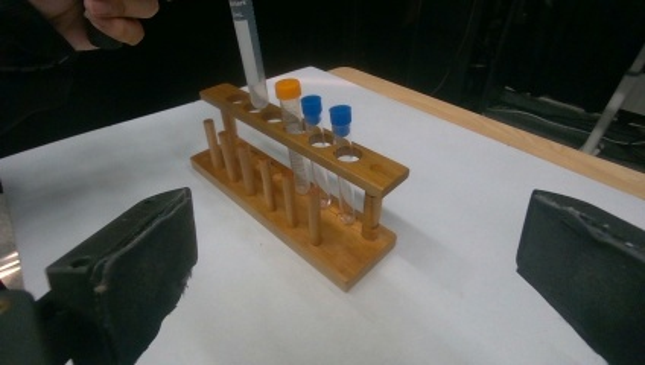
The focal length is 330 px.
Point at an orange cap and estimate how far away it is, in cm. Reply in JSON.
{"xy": [288, 87], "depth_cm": 26.4}
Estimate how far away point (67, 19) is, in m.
0.262
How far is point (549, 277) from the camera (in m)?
0.075
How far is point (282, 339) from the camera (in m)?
0.229
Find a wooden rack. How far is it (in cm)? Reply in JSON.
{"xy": [343, 248], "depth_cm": 27.5}
